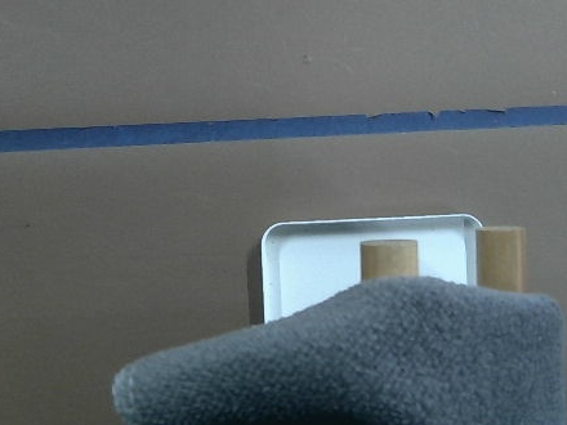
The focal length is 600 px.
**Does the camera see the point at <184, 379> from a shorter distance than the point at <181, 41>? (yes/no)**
Yes.

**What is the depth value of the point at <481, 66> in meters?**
About 0.288m from the camera.

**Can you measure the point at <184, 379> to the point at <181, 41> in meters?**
That's roughly 0.197m.

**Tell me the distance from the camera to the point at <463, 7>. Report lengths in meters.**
Close to 0.288m.

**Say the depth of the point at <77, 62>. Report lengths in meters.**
About 0.285m from the camera.

